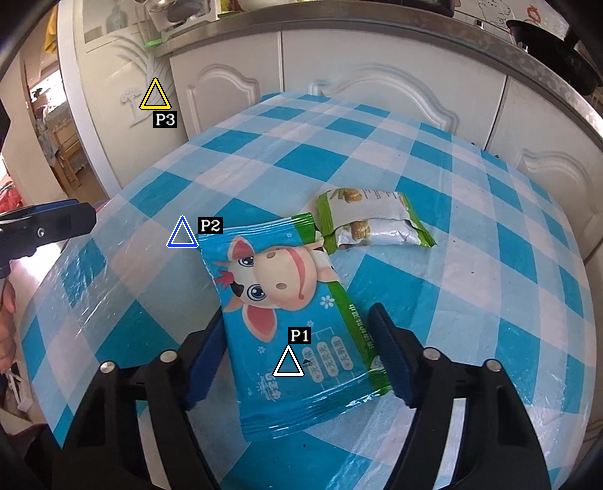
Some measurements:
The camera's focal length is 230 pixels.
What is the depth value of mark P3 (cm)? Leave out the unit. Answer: 51.3
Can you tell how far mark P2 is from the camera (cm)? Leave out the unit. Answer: 16.2
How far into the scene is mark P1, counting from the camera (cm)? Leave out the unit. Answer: 9.5
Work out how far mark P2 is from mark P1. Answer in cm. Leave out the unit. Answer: 12.7
